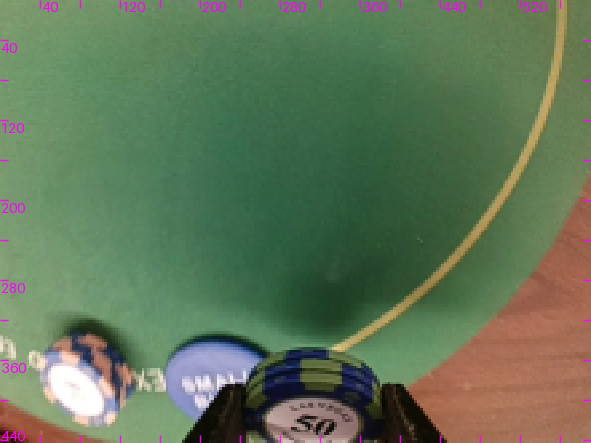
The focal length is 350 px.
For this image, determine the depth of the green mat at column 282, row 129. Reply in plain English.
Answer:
The green mat at column 282, row 129 sits about 10.6 centimetres away.
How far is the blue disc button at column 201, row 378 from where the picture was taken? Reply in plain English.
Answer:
I'd say 12.4 centimetres.
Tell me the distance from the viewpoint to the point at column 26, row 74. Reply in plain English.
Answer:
Close to 9.7 centimetres.
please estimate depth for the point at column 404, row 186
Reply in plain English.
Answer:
Roughly 11.2 centimetres from the viewpoint.
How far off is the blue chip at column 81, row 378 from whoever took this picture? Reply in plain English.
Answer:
About 11.0 centimetres from the camera.
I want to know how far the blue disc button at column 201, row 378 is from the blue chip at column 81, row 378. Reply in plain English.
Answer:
4.9 centimetres
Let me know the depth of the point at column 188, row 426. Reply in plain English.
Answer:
Estimated at 13.7 centimetres.
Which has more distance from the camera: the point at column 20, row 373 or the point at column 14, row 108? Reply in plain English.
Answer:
The point at column 20, row 373 is the farther one.
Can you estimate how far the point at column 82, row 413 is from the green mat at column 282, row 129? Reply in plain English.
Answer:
They're about 14.2 centimetres apart.
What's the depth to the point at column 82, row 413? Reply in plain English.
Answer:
It's 11.5 centimetres away.
